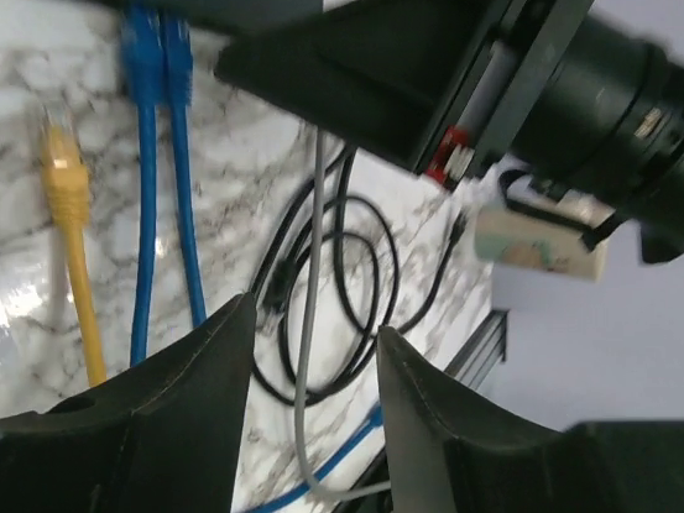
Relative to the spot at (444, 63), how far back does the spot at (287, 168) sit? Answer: About 11.6 cm.
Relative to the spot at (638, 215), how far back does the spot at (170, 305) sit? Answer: About 3.5 cm.
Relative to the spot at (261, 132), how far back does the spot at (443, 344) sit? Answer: About 29.2 cm.
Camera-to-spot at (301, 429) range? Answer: About 29.6 cm.
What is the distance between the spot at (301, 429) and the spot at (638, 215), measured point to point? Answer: About 21.6 cm.
